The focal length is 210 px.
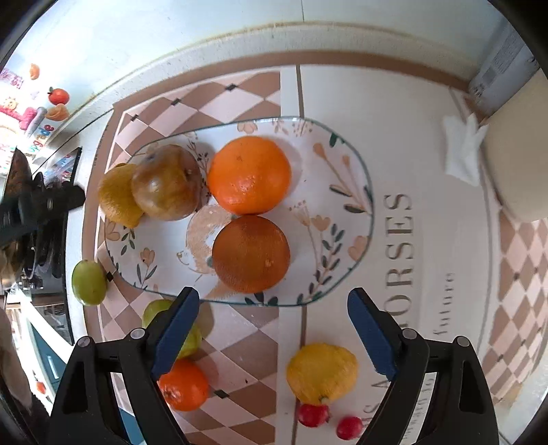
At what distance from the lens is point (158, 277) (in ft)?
0.600

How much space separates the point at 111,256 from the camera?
0.600 ft

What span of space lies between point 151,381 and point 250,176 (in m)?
0.125

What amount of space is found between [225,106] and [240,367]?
28.2 cm

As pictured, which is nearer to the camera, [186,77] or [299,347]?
[299,347]

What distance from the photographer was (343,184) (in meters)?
0.163

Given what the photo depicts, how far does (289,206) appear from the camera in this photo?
0.583 ft

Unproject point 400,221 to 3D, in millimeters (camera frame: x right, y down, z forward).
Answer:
(116, -10, 167)

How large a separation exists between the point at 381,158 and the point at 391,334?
16.6 cm

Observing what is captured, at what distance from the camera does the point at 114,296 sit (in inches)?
8.37

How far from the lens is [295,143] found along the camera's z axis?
17.5cm

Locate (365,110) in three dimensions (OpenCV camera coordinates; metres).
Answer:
(0.099, -0.130, 0.182)

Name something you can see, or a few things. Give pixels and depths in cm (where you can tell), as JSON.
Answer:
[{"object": "white tissue", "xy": [461, 150]}, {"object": "beige container", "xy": [517, 160]}, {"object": "brown pear-like fruit", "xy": [166, 183], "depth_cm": 14.2}, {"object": "dark orange", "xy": [250, 254], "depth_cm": 12.8}, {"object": "floral glass plate", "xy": [346, 177]}, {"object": "lemon", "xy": [322, 373], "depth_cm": 12.0}]

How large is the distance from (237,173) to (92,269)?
225mm

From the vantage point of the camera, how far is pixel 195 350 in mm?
163

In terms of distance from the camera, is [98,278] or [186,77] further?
[186,77]

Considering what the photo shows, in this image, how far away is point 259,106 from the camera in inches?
7.94
